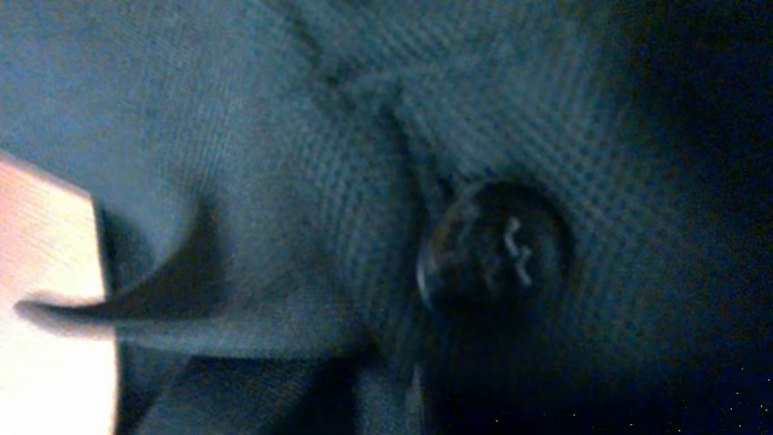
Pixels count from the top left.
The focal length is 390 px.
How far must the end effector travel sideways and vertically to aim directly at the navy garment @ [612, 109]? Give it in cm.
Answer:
Right 4.7 centimetres and up 5.8 centimetres.
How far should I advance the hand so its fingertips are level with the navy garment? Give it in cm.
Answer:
Approx. 1.1 centimetres.
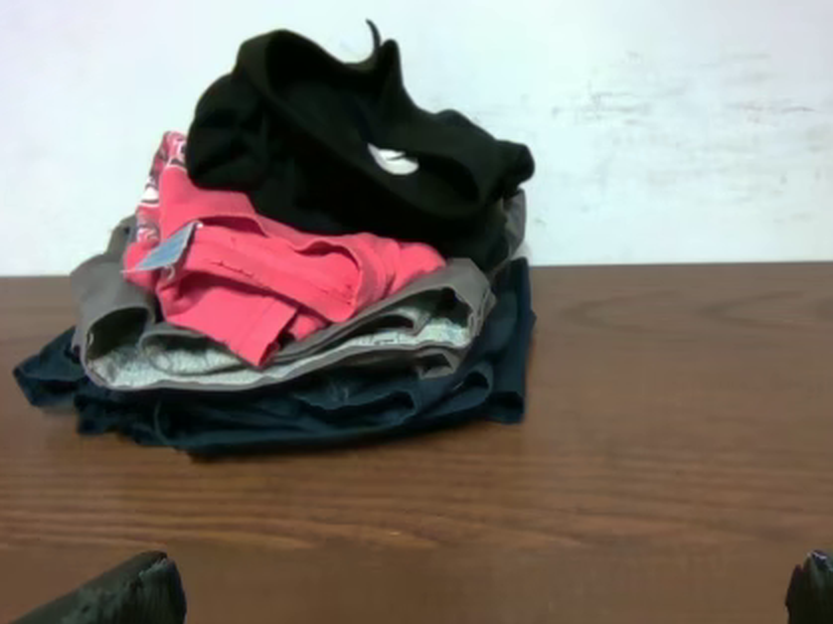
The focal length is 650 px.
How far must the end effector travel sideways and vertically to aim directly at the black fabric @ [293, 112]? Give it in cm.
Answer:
Left 10.1 centimetres and up 4.0 centimetres.
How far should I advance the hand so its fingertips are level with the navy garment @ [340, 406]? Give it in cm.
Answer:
Approx. 23.5 centimetres.
